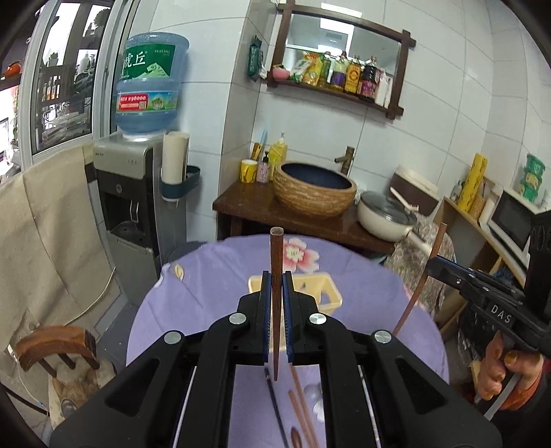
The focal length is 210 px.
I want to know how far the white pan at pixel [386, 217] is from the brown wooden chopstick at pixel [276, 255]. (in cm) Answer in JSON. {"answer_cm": 76.1}
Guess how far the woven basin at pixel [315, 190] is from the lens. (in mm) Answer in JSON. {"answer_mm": 778}
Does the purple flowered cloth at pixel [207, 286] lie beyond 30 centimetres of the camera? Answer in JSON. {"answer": true}
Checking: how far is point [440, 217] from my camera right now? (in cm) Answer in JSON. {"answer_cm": 110.9}
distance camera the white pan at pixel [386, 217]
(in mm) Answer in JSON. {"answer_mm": 745}
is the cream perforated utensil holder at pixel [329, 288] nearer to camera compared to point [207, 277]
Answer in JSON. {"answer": true}
